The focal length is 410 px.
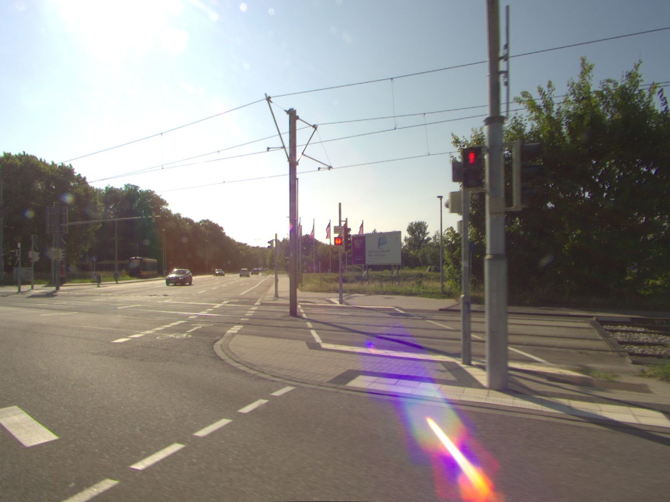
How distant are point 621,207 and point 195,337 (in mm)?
18703

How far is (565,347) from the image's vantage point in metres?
8.96

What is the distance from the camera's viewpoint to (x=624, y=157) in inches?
707

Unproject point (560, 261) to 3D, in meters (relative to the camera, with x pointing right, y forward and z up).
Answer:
(10.91, 20.35, -0.49)

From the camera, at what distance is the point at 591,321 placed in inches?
519

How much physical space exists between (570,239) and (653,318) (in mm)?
10199

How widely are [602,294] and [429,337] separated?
1378 centimetres

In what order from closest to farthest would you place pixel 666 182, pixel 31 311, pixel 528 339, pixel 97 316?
pixel 528 339
pixel 97 316
pixel 31 311
pixel 666 182

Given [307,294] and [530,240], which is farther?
[307,294]

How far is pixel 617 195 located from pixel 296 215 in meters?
14.9

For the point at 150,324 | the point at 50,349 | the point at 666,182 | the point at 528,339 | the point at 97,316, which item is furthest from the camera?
the point at 666,182

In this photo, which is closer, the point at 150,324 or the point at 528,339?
the point at 528,339

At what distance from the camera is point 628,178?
18.0 meters

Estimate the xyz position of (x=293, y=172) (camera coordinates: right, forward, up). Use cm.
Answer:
(-152, 1495, 273)

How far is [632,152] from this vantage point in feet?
58.5

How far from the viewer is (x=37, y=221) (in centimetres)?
5973

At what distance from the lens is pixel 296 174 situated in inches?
592

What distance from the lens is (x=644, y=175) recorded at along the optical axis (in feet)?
59.5

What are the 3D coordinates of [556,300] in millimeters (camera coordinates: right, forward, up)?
(10049, 18990, -2163)

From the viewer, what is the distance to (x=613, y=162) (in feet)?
60.5

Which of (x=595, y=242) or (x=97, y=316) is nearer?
(x=97, y=316)

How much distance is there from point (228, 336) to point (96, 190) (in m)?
73.9

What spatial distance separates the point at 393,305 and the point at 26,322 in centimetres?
1362
